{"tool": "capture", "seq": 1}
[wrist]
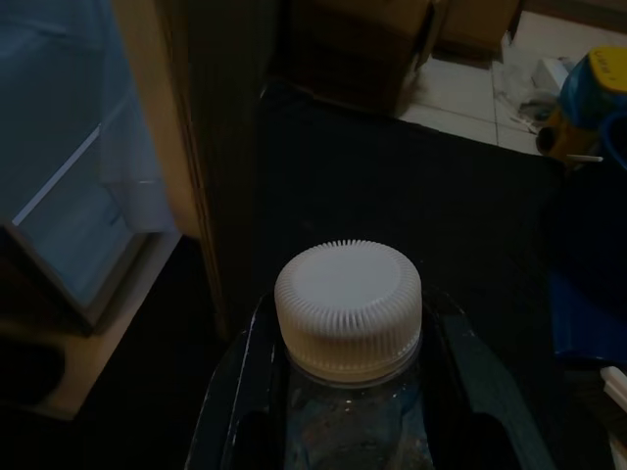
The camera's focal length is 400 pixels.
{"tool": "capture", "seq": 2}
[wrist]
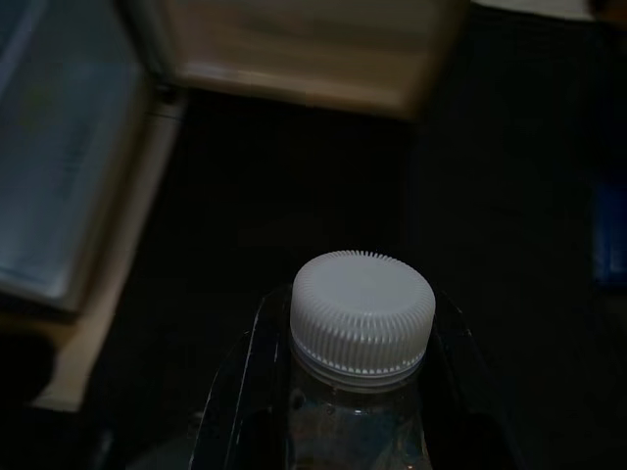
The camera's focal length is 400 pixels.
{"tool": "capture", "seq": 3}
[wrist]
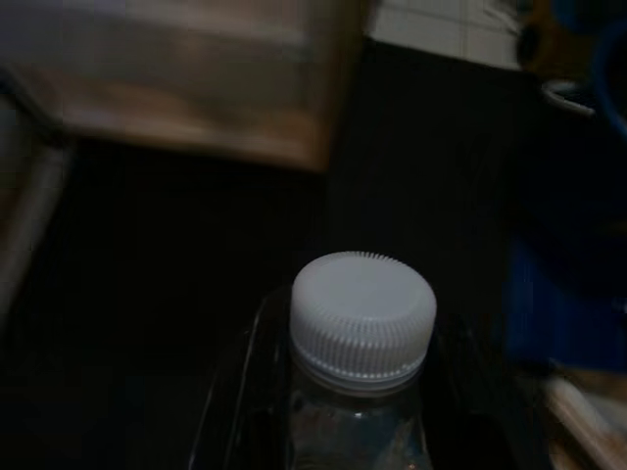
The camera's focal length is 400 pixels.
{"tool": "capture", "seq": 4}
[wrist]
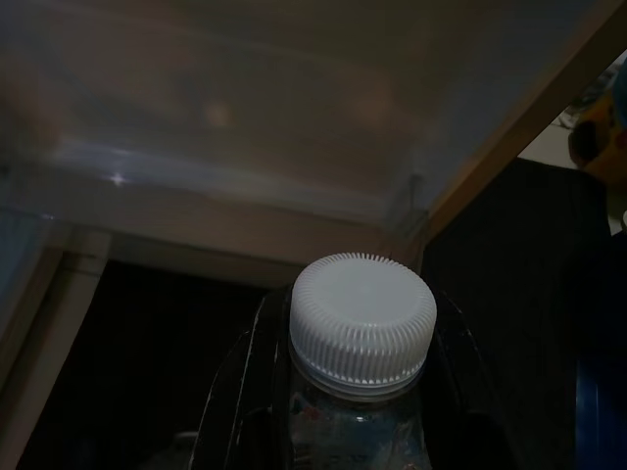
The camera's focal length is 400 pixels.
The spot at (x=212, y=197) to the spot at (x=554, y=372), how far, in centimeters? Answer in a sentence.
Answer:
It's about 47.8 centimetres.
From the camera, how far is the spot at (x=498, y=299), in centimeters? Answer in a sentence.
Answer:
The depth is 53.0 centimetres.
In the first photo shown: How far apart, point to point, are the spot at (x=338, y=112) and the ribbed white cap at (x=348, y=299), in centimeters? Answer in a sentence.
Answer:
I get 85.8 centimetres.
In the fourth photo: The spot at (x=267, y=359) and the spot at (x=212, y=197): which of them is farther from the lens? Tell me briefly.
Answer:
The spot at (x=212, y=197).
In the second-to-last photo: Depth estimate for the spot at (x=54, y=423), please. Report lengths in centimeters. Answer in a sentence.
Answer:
The depth is 42.3 centimetres.
